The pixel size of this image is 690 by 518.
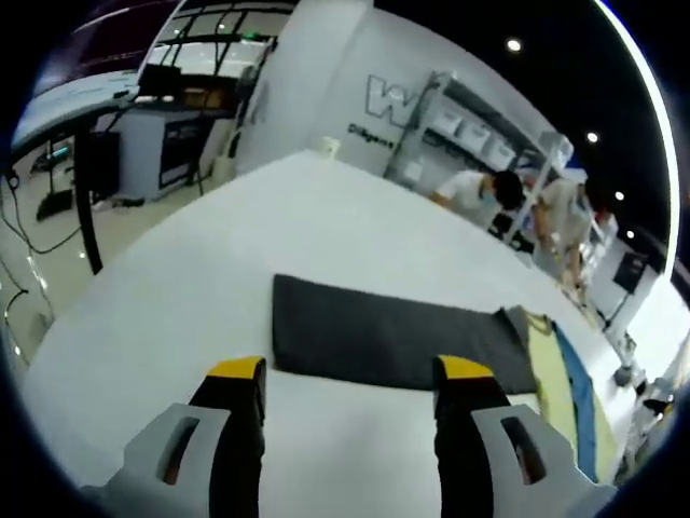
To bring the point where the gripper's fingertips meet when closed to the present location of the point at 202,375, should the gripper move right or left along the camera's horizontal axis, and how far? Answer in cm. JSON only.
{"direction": "left", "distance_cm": 13.4}

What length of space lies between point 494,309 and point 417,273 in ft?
0.52

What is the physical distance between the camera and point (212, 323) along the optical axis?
0.676 feet

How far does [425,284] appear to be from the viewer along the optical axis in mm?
350

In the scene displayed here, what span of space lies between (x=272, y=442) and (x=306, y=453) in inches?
1.14

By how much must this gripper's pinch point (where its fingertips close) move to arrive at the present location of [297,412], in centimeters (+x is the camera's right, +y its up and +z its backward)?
(-4.3, -8.0, -3.7)

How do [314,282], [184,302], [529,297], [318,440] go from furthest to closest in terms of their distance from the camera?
1. [529,297]
2. [314,282]
3. [184,302]
4. [318,440]

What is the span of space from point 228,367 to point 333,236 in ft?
1.07

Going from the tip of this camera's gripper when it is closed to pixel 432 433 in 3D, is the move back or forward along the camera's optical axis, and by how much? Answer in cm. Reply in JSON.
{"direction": "forward", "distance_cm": 3.9}

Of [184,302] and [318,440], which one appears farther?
[184,302]

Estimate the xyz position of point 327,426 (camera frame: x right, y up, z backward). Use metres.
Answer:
(-0.020, -0.142, -0.157)

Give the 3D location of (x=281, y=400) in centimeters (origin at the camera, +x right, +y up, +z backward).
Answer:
(-6.0, -12.3, -16.7)

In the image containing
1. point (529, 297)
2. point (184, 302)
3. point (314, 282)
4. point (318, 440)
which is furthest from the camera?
point (529, 297)

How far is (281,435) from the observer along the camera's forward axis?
5.54 inches

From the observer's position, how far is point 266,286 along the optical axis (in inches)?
10.61

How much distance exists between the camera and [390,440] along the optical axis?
154 mm

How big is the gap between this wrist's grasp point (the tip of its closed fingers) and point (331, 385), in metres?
0.10

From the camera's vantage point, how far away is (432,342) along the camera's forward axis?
0.26 m

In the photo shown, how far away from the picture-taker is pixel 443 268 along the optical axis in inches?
15.91

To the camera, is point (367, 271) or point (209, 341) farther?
point (367, 271)

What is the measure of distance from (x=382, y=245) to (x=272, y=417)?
331 millimetres

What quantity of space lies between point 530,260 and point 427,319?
0.60m

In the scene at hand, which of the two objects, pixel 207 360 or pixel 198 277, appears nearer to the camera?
pixel 207 360

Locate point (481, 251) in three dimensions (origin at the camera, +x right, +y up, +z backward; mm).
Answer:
(334, 22, -517)

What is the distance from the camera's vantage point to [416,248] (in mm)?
438

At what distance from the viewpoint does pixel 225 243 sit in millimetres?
313

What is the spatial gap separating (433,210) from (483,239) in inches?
6.96
